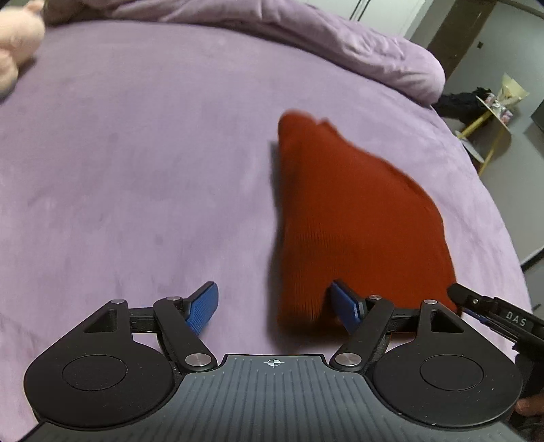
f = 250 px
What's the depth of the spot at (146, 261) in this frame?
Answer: 0.179 m
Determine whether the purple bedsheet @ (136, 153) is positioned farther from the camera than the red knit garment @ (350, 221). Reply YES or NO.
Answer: YES
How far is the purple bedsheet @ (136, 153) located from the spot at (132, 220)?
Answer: 0.089 m
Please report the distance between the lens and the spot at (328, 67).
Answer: 0.634 m
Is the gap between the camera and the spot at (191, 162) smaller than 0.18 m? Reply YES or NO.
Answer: NO
